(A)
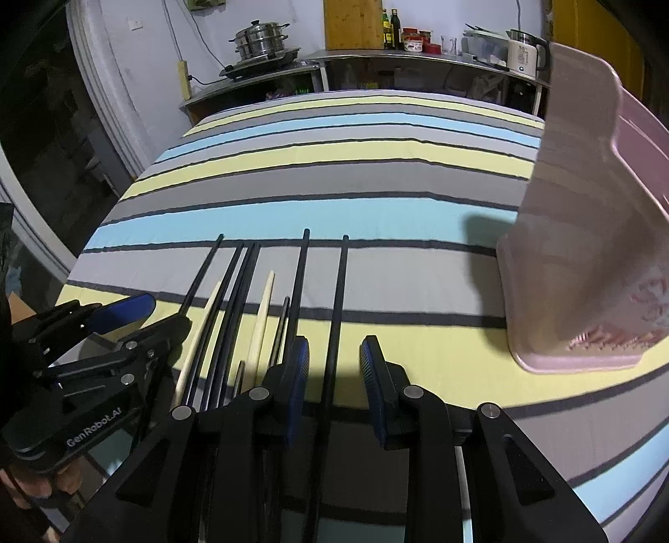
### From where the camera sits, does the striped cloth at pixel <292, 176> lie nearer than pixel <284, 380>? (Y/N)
N

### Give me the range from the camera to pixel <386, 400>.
0.075 m

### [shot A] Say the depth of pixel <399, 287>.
0.146 m

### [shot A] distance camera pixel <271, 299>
0.154 m

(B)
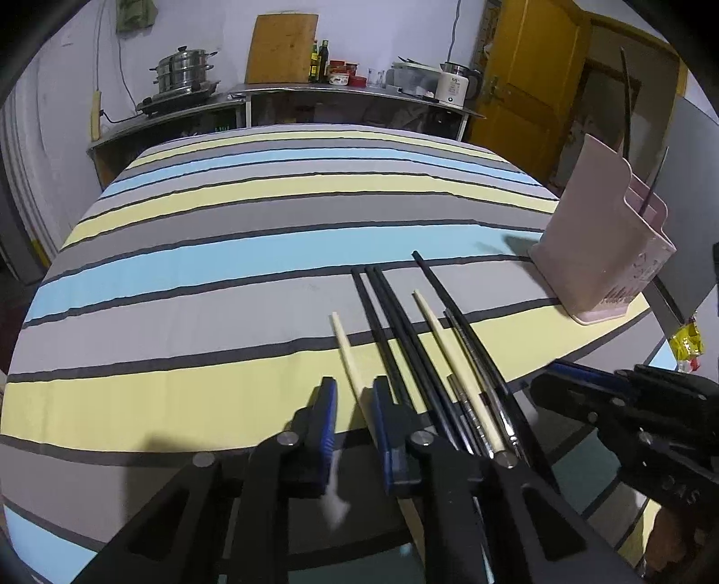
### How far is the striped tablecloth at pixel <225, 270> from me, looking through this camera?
0.168 m

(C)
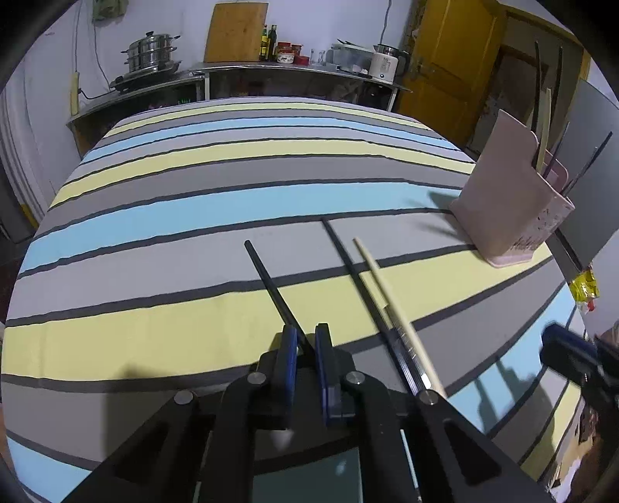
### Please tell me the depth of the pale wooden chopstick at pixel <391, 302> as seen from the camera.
0.151 m

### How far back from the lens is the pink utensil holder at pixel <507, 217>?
0.165 m

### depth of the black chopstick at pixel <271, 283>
0.147 m

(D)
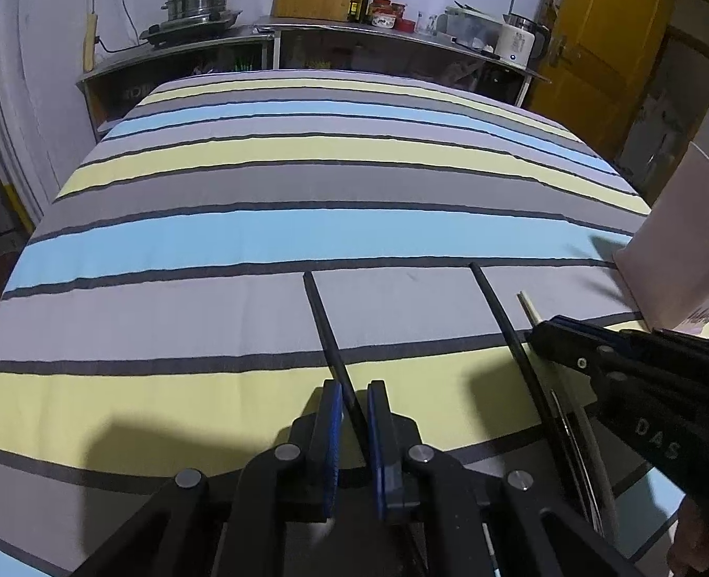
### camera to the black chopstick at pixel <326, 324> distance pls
0.147 m

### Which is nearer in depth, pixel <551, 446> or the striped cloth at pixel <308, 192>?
pixel <551, 446>

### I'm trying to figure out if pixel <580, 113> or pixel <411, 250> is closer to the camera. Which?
pixel <411, 250>

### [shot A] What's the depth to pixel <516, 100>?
0.890 m

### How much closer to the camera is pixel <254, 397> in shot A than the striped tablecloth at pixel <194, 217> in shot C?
0.097 m

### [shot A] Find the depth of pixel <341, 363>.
0.127 m

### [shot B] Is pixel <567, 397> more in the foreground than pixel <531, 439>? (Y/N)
Y

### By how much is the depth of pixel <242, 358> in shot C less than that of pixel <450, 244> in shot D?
0.075 m

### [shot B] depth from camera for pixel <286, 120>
1.134 m

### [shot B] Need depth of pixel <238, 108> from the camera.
0.784 m

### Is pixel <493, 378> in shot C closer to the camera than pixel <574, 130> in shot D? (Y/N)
Y

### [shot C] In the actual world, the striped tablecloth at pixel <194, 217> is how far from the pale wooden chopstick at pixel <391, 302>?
0.161 m

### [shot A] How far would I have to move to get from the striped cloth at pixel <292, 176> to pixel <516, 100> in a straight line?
1.562 m

